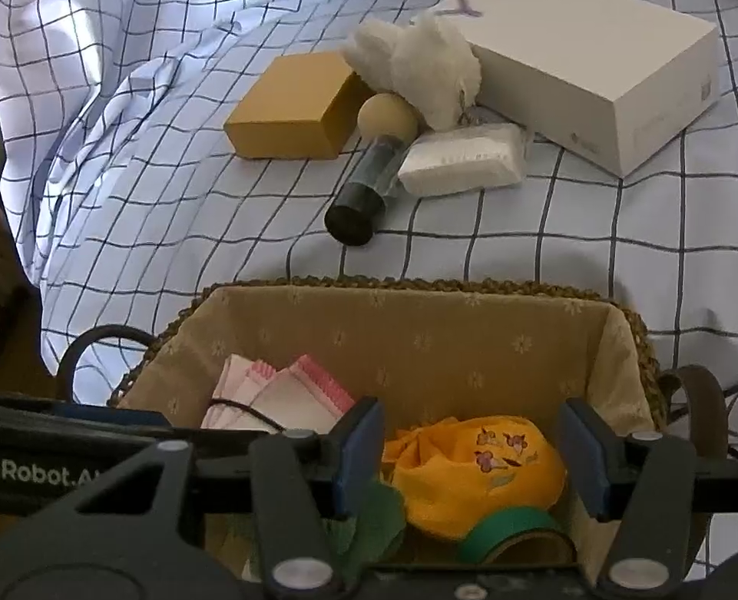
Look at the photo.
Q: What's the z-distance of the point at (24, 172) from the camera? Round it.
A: 45 centimetres.
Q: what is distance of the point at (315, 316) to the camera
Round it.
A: 30 centimetres.
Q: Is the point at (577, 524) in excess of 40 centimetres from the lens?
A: Nope.
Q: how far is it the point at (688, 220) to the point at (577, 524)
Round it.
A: 15 centimetres.
